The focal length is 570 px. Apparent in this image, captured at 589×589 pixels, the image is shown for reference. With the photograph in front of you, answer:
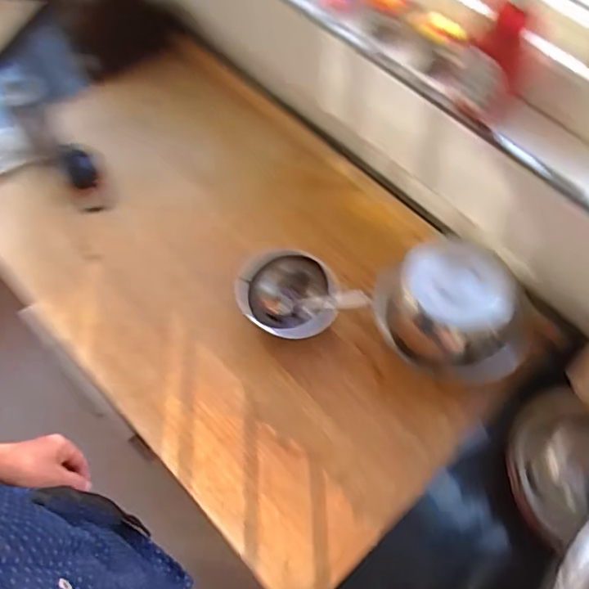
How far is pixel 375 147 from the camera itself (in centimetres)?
82.9

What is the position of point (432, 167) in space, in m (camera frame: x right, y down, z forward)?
(0.188, -0.173, 0.776)

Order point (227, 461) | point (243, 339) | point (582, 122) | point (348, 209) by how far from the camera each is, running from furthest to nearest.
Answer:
point (348, 209) > point (243, 339) > point (227, 461) > point (582, 122)

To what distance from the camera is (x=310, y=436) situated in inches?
29.67

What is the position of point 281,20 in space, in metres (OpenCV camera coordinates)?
(-0.017, -0.366, 0.762)

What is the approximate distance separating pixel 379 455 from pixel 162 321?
34.8 centimetres

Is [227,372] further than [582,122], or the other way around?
[227,372]

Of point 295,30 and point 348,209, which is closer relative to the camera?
point 295,30

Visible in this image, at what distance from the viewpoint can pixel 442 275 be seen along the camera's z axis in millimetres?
703

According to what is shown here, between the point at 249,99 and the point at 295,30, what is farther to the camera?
the point at 249,99

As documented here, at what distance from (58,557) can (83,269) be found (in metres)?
0.511

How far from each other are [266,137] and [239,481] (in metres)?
0.546

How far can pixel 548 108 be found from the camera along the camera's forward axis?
64.9 centimetres

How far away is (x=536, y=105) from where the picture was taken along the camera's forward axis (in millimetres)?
653

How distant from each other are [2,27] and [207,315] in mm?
672

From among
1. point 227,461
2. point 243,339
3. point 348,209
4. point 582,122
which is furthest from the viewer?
point 348,209

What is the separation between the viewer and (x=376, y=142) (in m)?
0.816

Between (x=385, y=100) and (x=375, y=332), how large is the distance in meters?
0.310

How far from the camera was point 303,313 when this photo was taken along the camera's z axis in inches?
30.56

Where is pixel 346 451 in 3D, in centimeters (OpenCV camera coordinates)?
(6.8, 20.6, 74.4)

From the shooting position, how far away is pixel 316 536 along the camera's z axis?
68.6 cm

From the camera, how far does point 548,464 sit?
71.0cm

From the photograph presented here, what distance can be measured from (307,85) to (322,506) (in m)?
0.584
